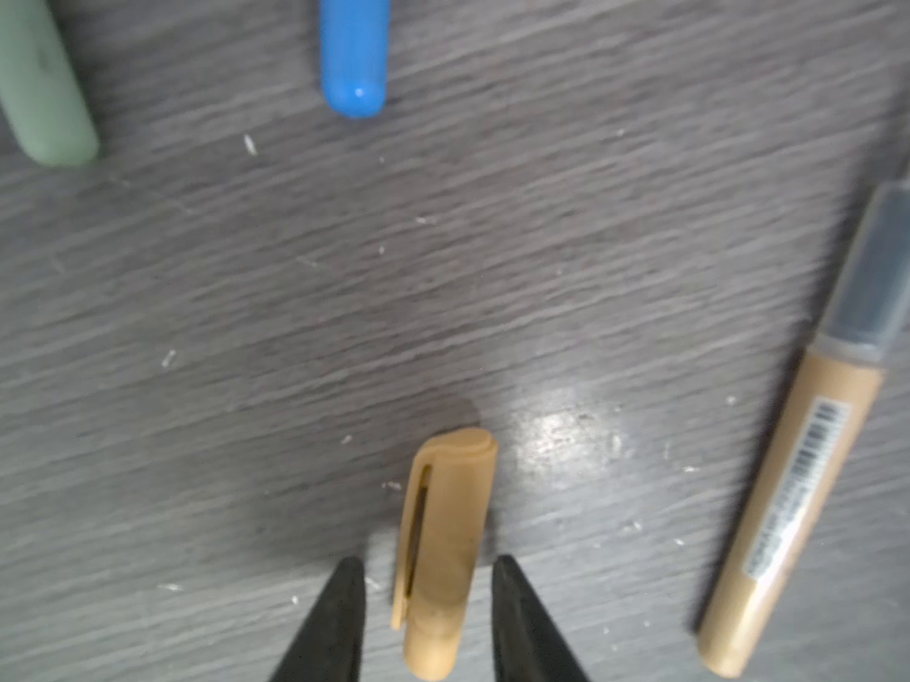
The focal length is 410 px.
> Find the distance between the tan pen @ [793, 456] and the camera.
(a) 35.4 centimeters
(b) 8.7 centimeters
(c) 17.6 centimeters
(b)
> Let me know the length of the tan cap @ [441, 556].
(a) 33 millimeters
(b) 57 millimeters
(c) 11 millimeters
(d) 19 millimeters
(b)
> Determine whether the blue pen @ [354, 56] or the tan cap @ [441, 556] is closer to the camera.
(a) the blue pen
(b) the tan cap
(a)
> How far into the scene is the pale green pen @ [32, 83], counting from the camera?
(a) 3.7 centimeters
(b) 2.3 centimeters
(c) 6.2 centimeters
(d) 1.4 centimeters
(c)
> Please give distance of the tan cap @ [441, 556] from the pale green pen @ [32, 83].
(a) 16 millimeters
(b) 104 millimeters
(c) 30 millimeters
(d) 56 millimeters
(b)
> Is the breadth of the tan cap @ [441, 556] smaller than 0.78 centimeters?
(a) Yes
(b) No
(b)
